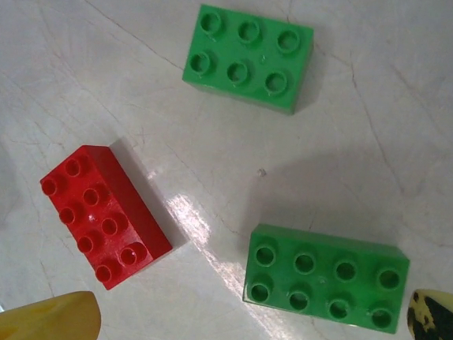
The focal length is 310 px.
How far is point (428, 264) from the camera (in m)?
0.135
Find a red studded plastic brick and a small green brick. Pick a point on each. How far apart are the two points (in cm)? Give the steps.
Red studded plastic brick: pixel (110, 222), depth ≈ 14.6 cm
Small green brick: pixel (338, 279), depth ≈ 12.1 cm
Offset across the image ≈ 10.2 cm
Depth offset = 14.6 - 12.1 = 2.5 cm
Straight-line distance = √(offset across the image² + depth offset²) = √(10.2² + 2.5²) = 10.5 cm
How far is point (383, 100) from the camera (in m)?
0.133
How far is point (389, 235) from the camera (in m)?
0.137
